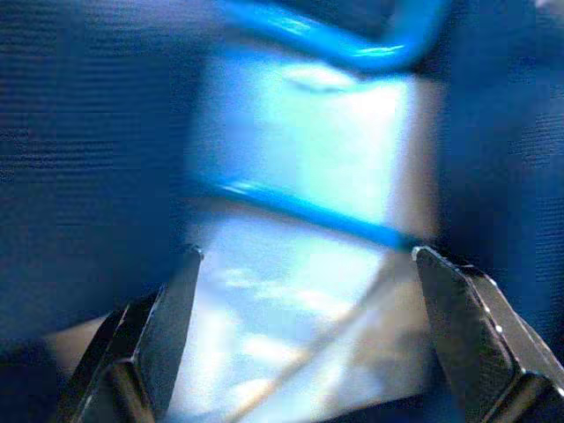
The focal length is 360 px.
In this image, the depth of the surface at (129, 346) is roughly 6.6 centimeters.
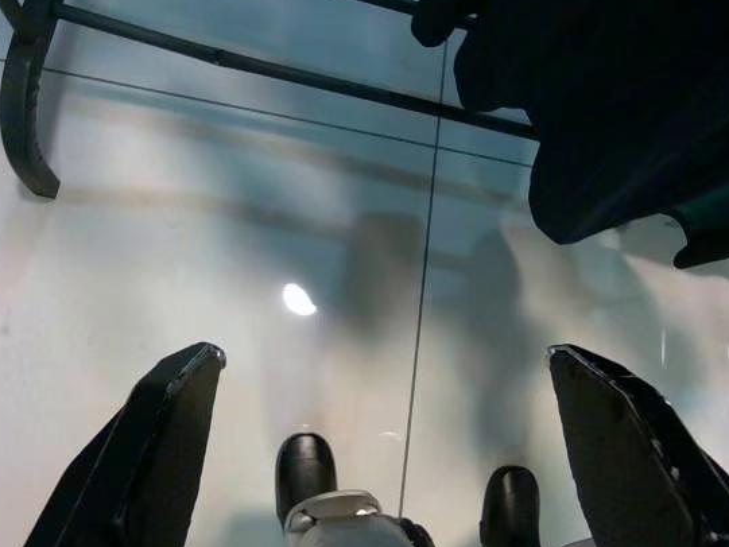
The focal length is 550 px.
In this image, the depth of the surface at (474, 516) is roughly 63.7 centimeters.
